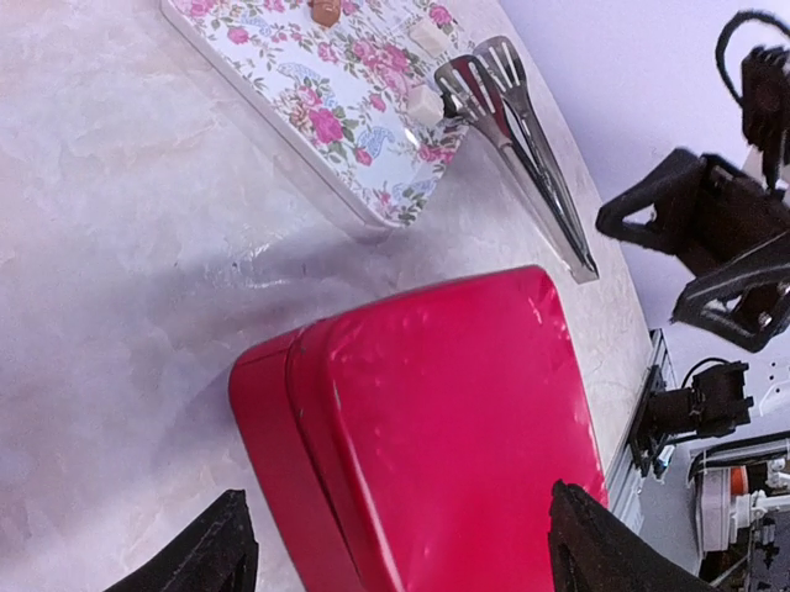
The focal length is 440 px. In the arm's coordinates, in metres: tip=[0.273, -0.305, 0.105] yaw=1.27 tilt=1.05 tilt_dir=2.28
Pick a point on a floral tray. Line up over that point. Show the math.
Floral tray: pixel (330, 86)
Spot straight below the gripper: (241, 485)
Offset right in the picture ≈ 0.027 m
Offset up in the picture ≈ 0.230 m
Picture right, in the arm's axes = (cos(yaw), sin(yaw)) = (cos(1.27), sin(1.27)) = (0.296, 0.955)
Picture up, in the arm's axes = (-sin(yaw), cos(yaw)) = (-0.955, 0.296)
Move = offset right * picture right + offset up * picture up = 0.027 * (0.296, 0.955) + 0.230 * (-0.955, 0.296) = (-0.212, 0.094) m
New position = tip + move = (0.273, -0.305) + (-0.212, 0.094) = (0.061, -0.211) m
Distance to move = sqrt((-0.212)^2 + 0.094^2) = 0.232 m
Lined up already (within 0.02 m)? 0.232 >= 0.02, so no
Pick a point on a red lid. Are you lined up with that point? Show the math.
Red lid: pixel (440, 401)
Spot straight below the gripper: (241, 485)
Offset right in the picture ≈ 0.047 m
Offset up in the picture ≈ 0.033 m
Picture right, in the arm's axes = (cos(yaw), sin(yaw)) = (cos(1.27), sin(1.27)) = (0.296, 0.955)
Picture up, in the arm's axes = (-sin(yaw), cos(yaw)) = (-0.955, 0.296)
Move = offset right * picture right + offset up * picture up = 0.047 * (0.296, 0.955) + 0.033 * (-0.955, 0.296) = (-0.018, 0.055) m
New position = tip + move = (0.273, -0.305) + (-0.018, 0.055) = (0.255, -0.250) m
Distance to move = sqrt((-0.018)^2 + 0.055^2) = 0.058 m
Lined up (within 0.02 m)? 0.058 >= 0.02, so no
